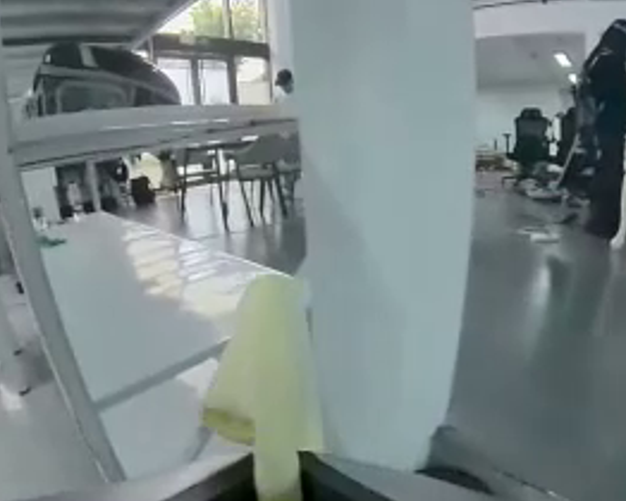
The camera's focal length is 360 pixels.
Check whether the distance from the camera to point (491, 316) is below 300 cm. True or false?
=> true
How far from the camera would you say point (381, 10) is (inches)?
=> I'd say 18 in.
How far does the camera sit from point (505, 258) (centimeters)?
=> Looks like 219 cm.
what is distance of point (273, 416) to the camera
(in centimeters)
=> Its depth is about 9 cm.
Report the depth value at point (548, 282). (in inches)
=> It's about 71 in away.
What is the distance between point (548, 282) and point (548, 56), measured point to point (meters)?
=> They're about 3.95 m apart.
